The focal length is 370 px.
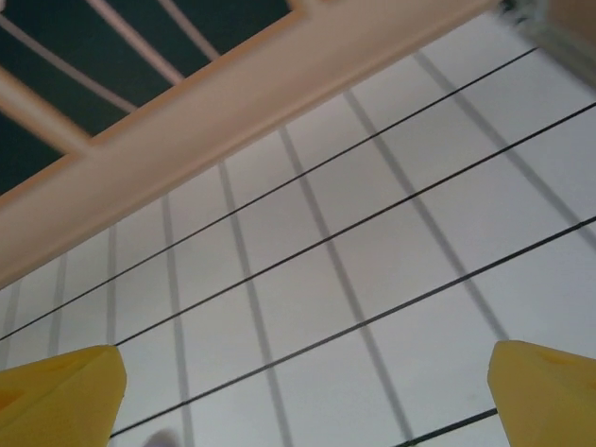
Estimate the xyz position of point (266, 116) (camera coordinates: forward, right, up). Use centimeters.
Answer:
(52.9, -4.4, 15.1)

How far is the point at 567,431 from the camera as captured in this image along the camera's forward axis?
0.067 m

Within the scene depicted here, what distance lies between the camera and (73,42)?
0.401 metres

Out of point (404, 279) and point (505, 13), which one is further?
point (505, 13)

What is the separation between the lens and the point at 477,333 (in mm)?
300

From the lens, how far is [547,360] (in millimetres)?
76

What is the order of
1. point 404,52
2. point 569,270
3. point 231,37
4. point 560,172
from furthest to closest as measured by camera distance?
point 404,52 → point 231,37 → point 560,172 → point 569,270

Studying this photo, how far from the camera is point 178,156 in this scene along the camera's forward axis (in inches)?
21.45

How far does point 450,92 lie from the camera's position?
16.87 inches

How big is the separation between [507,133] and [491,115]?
1.17 inches

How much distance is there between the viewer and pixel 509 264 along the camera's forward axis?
0.315 metres

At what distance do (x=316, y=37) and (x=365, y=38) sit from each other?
6.6 cm

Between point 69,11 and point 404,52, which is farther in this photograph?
point 404,52

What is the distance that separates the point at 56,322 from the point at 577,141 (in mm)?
658

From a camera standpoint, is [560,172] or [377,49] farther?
[377,49]

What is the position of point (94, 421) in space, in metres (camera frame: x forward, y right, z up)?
(0.082, -0.045, -0.044)

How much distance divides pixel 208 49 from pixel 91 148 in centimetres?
21.0

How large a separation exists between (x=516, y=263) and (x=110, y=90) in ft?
1.562

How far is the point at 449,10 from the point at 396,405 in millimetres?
476

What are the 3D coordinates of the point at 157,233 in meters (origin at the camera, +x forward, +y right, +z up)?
(0.518, -0.196, -0.015)

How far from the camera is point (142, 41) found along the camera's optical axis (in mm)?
418

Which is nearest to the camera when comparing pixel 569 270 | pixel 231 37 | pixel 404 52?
pixel 569 270

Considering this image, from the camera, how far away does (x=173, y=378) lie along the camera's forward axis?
0.396 meters
